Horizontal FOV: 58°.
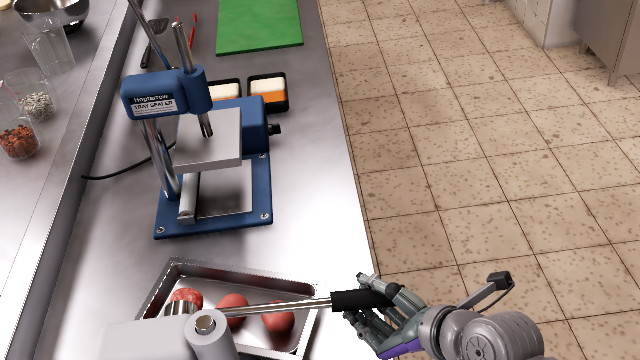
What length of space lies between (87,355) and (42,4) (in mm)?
1532

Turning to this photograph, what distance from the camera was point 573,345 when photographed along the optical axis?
77.12 inches

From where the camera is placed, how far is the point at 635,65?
2859mm

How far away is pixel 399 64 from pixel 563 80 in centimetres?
90.1

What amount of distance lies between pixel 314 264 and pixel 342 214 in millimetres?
148

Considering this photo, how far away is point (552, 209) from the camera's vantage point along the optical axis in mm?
2431

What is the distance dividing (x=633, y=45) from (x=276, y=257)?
2396mm

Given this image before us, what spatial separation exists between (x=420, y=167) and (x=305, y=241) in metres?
1.59

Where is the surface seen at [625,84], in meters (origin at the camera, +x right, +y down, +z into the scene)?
(1.604, -0.502, 3.044)

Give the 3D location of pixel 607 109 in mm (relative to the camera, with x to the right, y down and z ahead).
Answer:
(1439, -353, 2900)

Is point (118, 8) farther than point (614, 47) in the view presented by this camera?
No

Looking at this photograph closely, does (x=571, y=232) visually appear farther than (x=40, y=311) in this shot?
Yes

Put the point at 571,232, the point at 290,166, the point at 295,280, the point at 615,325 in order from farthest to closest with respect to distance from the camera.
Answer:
the point at 571,232
the point at 615,325
the point at 290,166
the point at 295,280

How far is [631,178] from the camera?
8.279 feet

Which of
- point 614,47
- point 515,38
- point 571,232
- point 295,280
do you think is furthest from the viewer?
point 515,38

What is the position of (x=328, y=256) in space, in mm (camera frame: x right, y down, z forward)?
(17, 155, 1172)

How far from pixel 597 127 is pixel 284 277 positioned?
226.0cm

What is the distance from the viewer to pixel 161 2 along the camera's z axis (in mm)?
2179

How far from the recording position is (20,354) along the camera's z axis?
1.03 m

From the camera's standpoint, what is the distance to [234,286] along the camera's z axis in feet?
3.72

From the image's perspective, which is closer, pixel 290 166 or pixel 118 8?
pixel 290 166

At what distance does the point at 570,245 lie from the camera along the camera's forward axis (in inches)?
89.73

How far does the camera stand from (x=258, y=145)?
4.613ft
